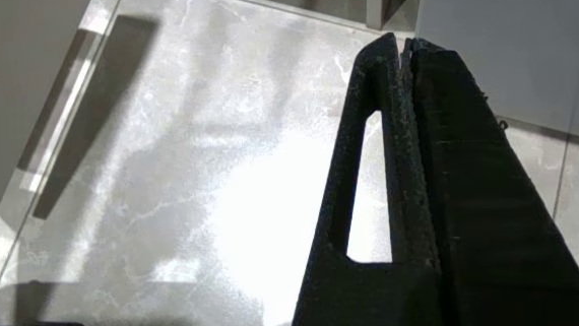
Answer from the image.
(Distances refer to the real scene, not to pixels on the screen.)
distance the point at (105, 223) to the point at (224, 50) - 256 millimeters.
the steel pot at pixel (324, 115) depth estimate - Not in this picture.
